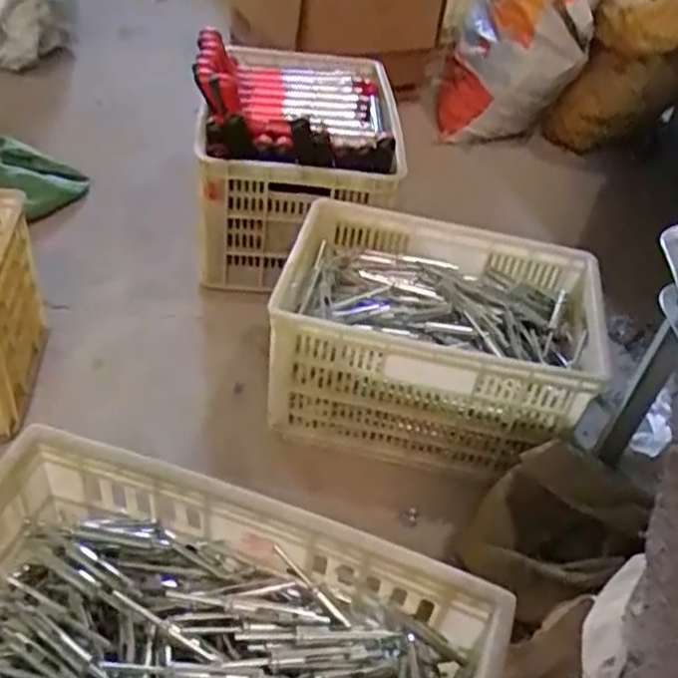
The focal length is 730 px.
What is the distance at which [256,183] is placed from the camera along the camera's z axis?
4.029 ft

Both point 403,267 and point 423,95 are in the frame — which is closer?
point 403,267

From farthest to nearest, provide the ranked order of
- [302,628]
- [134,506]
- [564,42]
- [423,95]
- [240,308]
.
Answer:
[423,95]
[564,42]
[240,308]
[134,506]
[302,628]

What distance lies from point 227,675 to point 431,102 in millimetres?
1955

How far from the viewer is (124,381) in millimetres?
1317

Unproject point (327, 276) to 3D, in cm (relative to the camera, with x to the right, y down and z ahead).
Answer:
(-1.8, -10.0, 116.2)

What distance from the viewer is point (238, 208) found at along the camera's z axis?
4.184ft

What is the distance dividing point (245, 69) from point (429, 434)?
0.761 meters

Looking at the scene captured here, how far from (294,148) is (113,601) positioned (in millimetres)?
862

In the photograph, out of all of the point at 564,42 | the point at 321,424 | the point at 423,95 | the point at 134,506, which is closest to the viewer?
the point at 134,506

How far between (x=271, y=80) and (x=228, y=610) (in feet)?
3.136

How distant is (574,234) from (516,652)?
1.562 metres

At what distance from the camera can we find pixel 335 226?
46.26 inches

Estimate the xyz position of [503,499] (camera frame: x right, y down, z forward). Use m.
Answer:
(0.233, 0.227, 1.031)

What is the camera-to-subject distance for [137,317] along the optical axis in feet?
4.331

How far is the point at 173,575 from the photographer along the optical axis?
29.11 inches

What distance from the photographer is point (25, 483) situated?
0.715 m

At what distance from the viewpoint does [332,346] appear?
100.6 cm

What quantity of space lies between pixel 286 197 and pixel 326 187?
0.073 meters

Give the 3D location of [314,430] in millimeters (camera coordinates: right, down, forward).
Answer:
(-38, 141, 1121)

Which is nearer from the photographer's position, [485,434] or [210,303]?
[485,434]

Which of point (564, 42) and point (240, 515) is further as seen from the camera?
point (564, 42)

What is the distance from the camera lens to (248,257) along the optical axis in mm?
1342
